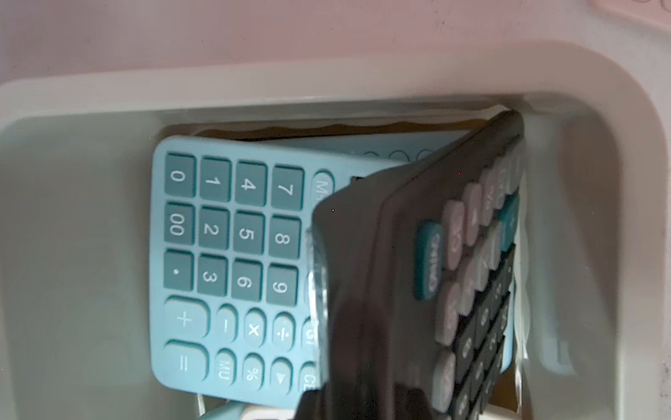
Between the spot at pixel column 84, row 295 and the spot at pixel column 399, row 406, the more distant from the lens is the spot at pixel column 84, row 295.
The spot at pixel column 296, row 261 is at a depth of 18.4 cm.
The spot at pixel column 261, row 293 appears at a camera distance of 19.0 cm.
The camera is separated from the spot at pixel column 320, row 176 by 17.5 cm.
From the spot at pixel column 84, row 295 to the spot at pixel column 320, row 176 it is 11.2 cm.
The distance from the camera to the spot at pixel column 174, row 259 comes out to 19.4 cm.
